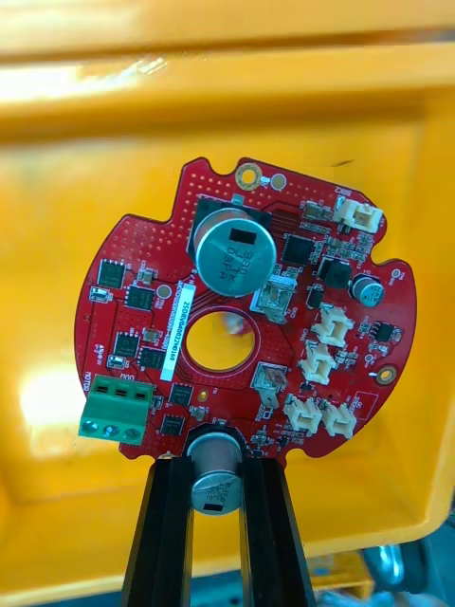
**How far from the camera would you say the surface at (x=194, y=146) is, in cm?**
roughly 20.6 cm

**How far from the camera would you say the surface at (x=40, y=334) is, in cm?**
roughly 24.1 cm

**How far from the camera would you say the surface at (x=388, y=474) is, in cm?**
roughly 29.7 cm

